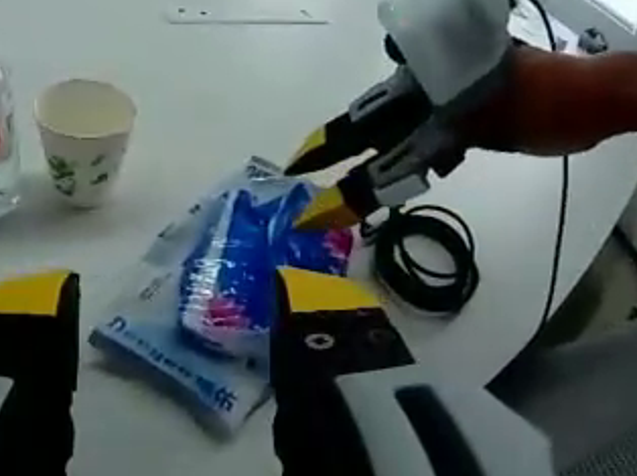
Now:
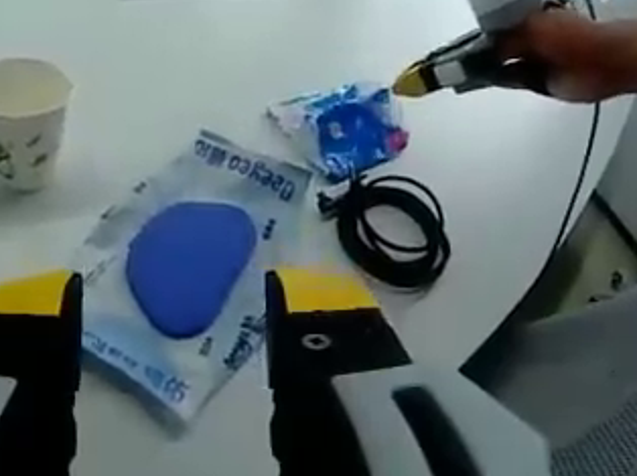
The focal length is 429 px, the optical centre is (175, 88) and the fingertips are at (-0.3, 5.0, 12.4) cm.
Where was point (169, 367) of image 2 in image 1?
[218, 378]
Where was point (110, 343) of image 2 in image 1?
[165, 354]
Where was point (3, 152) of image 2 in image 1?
[65, 169]
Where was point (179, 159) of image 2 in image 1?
[231, 182]
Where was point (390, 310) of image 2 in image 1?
[415, 330]
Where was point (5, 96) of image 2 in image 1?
[71, 116]
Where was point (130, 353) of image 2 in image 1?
[184, 364]
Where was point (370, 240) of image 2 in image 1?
[406, 265]
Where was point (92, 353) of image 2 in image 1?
[149, 362]
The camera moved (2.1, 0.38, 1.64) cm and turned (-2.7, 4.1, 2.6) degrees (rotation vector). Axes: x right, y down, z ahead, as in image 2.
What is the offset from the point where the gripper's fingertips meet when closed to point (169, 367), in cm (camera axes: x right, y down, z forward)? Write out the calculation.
In image 1: (218, 378)
Lens distortion: too large to triangulate
Depth by eye ≈ 20.3 cm
Right of the camera ≈ -0.3 cm
Down from the camera ≈ 15.6 cm
From the fingertips = (right, down, depth) - fingertips = (-0.3, 15.6, 20.3) - (-0.3, 5.0, 12.4) = (0.0, 10.6, 7.9) cm
Would closing now pinch that exact spot? no
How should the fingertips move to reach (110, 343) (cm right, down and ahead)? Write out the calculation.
In image 1: (165, 354)
Lens distortion: too large to triangulate
Depth by eye ≈ 20.6 cm
Right of the camera ≈ -3.6 cm
Down from the camera ≈ 14.2 cm
From the fingertips = (right, down, depth) - fingertips = (-3.6, 14.2, 20.6) - (-0.3, 5.0, 12.4) = (-3.3, 9.2, 8.2) cm
Would closing now pinch that exact spot? no
